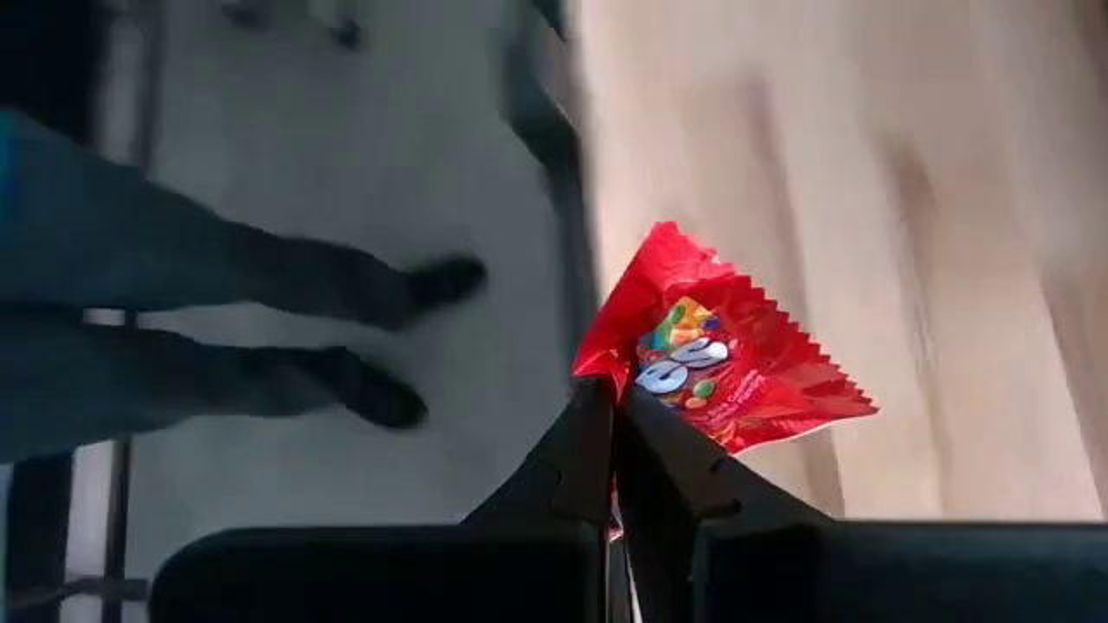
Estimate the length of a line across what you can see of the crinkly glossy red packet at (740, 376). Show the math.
Physical size ≈ 5.2 cm
Opposite edges: (613, 291), (816, 427)
Apparent size = √((816 − 613)² + (427 − 291)²) = 244 px
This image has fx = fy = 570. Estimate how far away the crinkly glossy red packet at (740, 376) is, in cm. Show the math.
Depth = focal length × physical size ÷ apparent size = 570 × 5.2 ÷ 244 = 12.1 cm
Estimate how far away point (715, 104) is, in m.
0.278
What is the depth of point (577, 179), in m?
0.294
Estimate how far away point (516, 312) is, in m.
1.226
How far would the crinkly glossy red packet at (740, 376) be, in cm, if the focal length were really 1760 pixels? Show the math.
Depth = focal length × physical size ÷ apparent size = 1760 × 5.2 ÷ 244 = 37.5 cm
